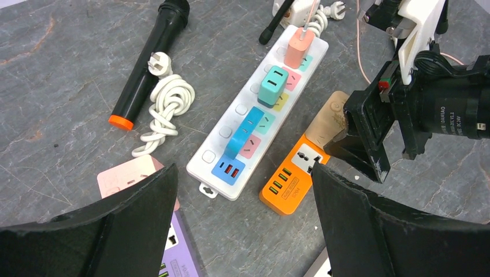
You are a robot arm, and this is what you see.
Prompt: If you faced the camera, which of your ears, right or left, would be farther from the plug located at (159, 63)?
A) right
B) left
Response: B

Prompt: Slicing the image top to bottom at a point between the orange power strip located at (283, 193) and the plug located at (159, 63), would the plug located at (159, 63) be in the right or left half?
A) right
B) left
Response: B

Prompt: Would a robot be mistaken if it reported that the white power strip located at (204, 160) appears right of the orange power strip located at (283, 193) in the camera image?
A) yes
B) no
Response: A

